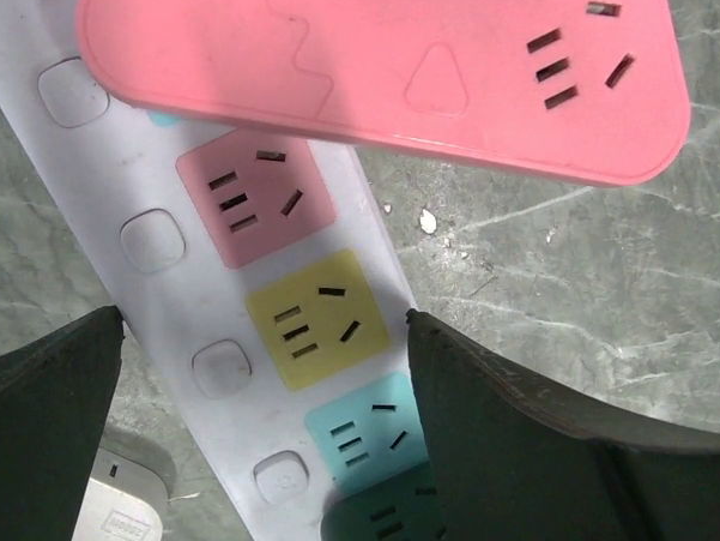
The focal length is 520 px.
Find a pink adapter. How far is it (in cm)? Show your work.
Pixel: (500, 66)
Opposite edges: (95, 75), (683, 75)
Size in the image = 683 − 95 = 588 px
Actual size ≈ 12.5 cm
Distance from the camera = focal length × actual size ÷ size in the image = 520 × 12.5 ÷ 588 = 11.1 cm
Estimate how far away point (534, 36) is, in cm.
10.7
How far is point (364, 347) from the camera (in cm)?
15.3
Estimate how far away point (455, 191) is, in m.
0.18
